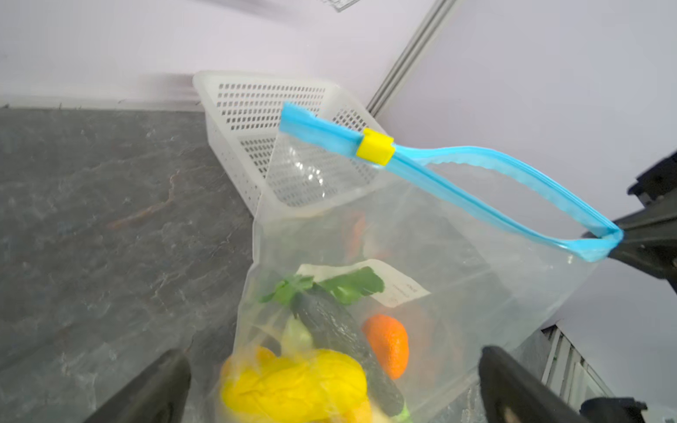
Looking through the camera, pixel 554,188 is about 0.20 metres away.
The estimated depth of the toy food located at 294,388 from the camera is 0.24 metres.
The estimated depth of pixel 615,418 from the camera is 0.41 metres.
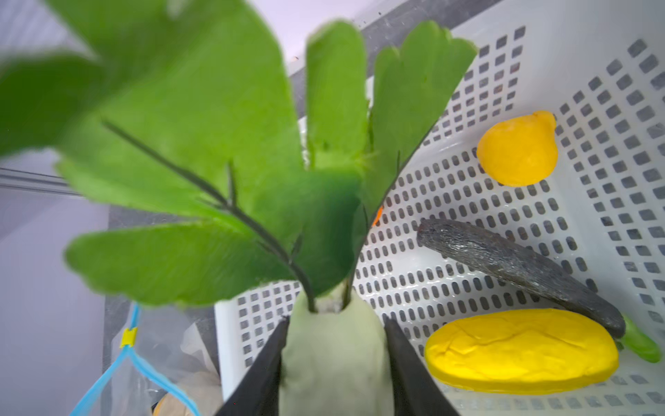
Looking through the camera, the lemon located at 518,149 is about 0.17 metres away.
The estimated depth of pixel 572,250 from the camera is 0.19 metres.
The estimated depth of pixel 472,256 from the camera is 0.19 metres.
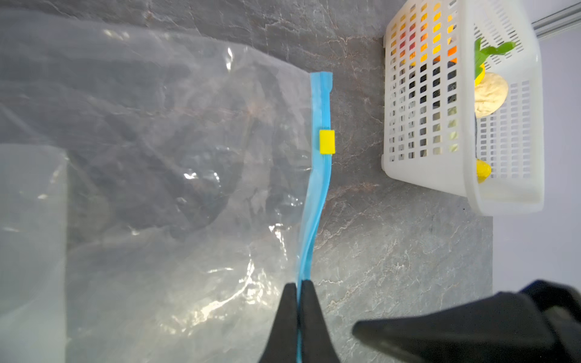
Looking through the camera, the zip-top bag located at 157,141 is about 0.14 metres away.
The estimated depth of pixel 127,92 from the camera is 0.13 metres.
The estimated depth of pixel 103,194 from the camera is 0.12 metres.
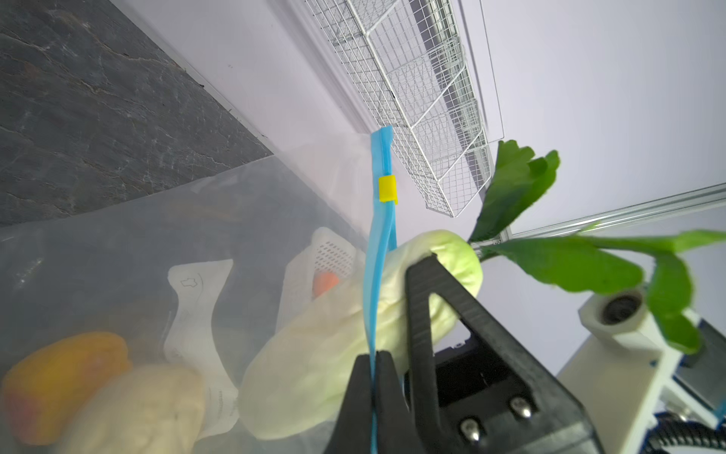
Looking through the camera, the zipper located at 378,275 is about 0.11 metres away.
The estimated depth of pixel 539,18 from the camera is 0.38 metres.
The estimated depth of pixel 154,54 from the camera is 0.38 metres.
